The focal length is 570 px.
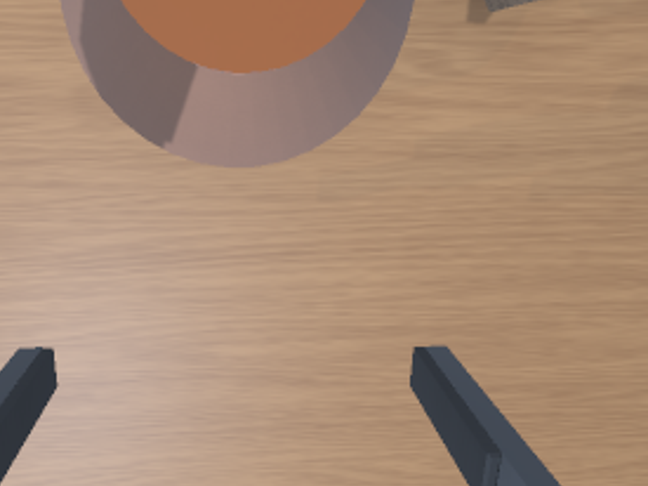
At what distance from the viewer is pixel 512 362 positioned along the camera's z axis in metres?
0.267

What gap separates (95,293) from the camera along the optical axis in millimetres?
228

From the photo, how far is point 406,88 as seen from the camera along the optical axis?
0.744 ft

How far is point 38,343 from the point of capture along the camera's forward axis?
230mm

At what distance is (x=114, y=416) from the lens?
0.803 feet

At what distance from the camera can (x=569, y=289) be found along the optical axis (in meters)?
0.261

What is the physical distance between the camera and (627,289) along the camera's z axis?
266 mm

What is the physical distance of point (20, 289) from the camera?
0.222 metres

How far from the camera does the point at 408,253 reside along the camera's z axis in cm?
24.5
